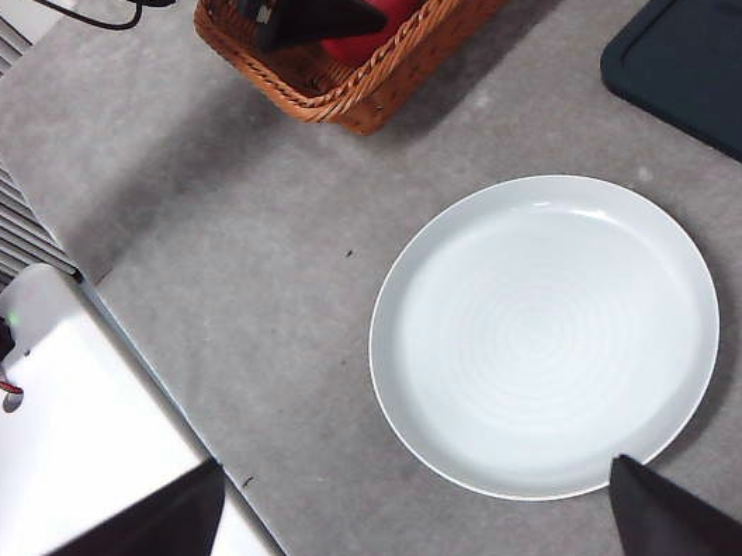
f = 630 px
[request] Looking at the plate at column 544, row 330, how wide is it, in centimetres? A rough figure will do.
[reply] Roughly 18 centimetres.
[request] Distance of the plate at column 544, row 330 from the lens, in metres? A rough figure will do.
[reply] About 0.35 metres from the camera.
